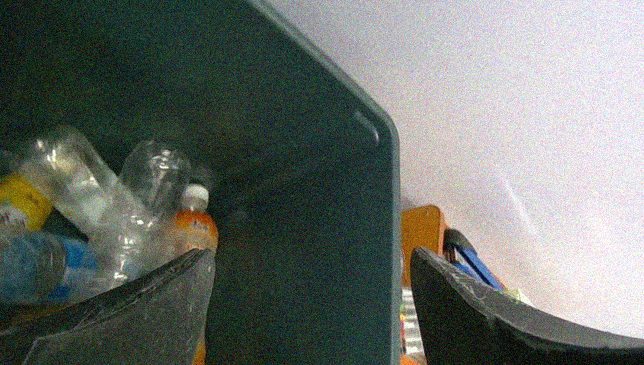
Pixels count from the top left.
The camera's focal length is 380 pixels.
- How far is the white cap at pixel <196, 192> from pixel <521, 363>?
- Approx. 17.2 inches
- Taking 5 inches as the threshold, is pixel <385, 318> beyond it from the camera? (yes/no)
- Yes
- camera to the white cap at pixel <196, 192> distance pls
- Approx. 18.0 inches
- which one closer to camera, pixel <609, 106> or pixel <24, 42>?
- Pixel <24, 42>
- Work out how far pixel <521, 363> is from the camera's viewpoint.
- Approx. 2.4 inches
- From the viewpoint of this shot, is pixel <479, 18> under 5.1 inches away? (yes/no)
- No
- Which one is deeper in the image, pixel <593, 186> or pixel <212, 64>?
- Pixel <593, 186>
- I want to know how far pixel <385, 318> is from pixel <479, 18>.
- Approx. 9.6 inches
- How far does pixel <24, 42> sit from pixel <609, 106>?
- Approx. 18.7 inches
